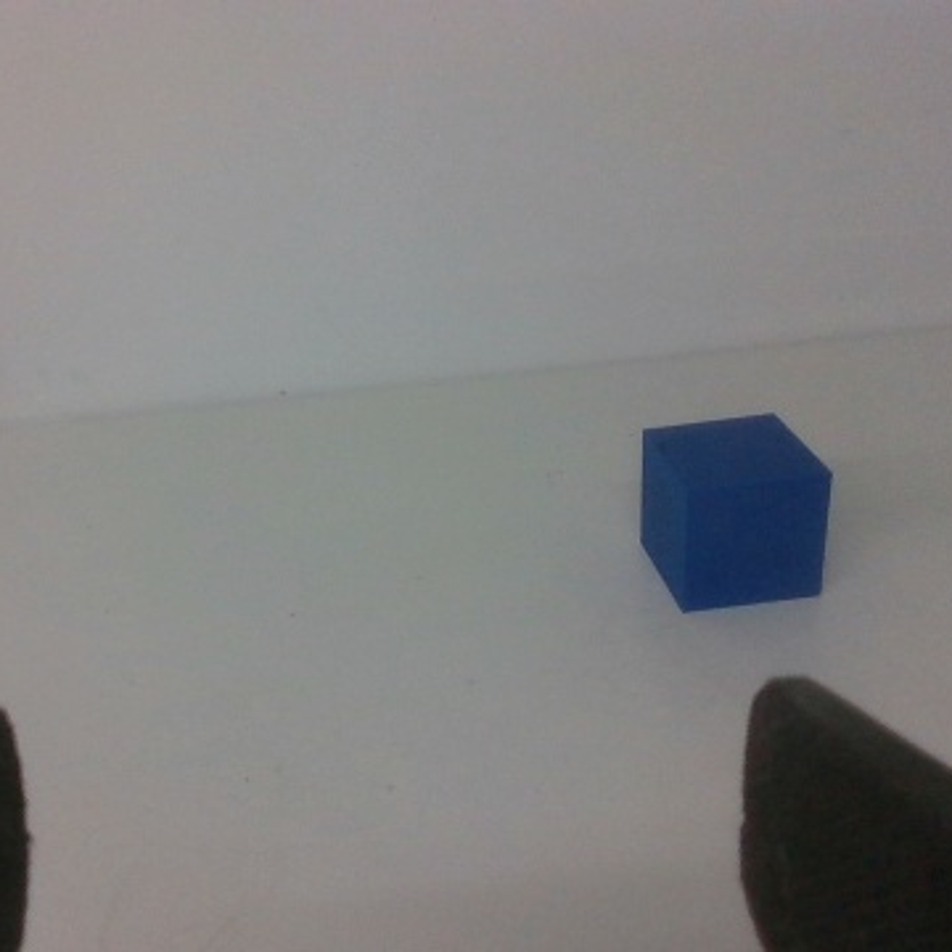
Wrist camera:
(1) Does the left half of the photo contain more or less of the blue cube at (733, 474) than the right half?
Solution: less
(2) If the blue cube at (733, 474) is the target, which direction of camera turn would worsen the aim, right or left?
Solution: left
